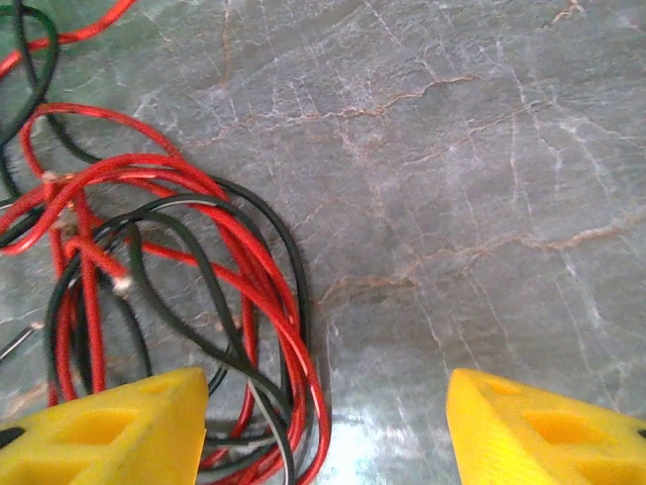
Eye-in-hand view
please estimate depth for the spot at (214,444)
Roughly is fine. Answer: 131 mm.
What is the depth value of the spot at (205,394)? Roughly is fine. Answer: 92 mm.
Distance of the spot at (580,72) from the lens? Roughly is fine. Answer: 112 mm.
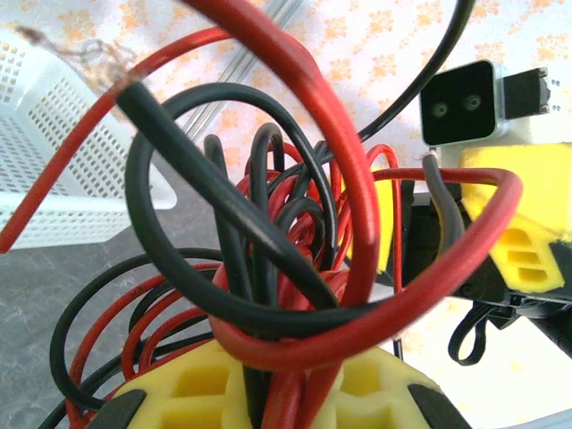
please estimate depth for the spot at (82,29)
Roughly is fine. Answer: 550 mm.
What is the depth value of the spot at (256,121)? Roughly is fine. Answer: 832 mm.
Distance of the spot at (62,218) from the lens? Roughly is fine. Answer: 337 mm.
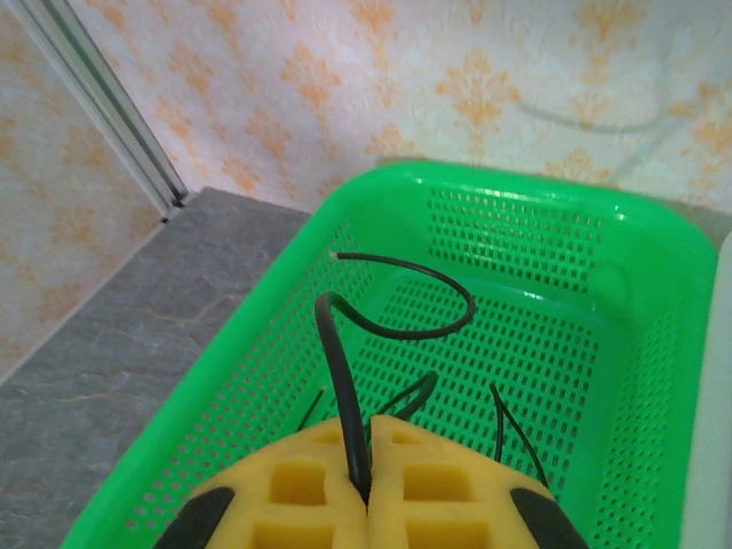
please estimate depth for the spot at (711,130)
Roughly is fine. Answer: 248 mm.
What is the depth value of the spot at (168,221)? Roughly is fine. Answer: 546 mm.
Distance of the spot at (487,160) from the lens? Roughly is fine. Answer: 338 mm.
